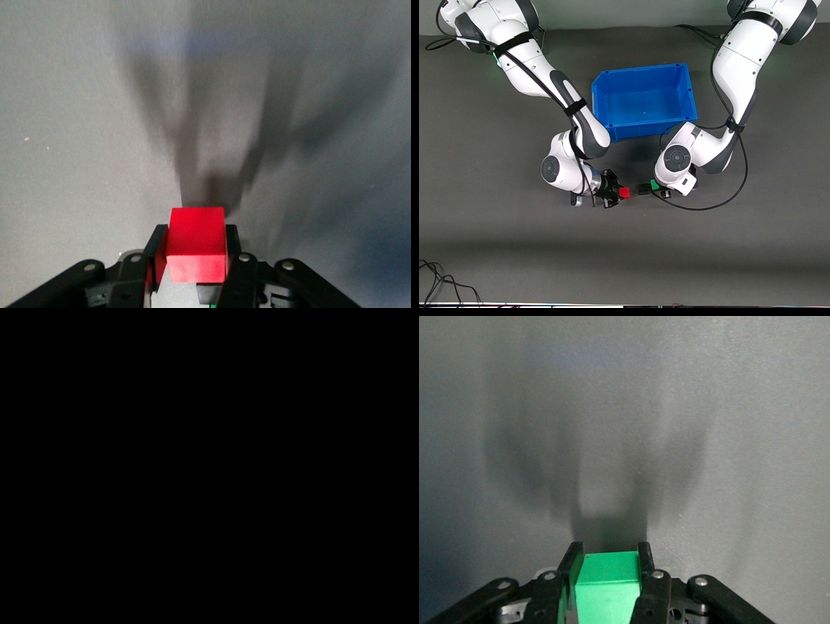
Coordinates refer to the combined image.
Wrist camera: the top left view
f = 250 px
Q: How far should the jaws open to grab the red cube near (196, 243), in cm? Answer in JSON.
A: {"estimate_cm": 3.4}
Q: Quick one: depth of the red cube near (196, 243), in cm? Answer in JSON.
A: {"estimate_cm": 13.9}
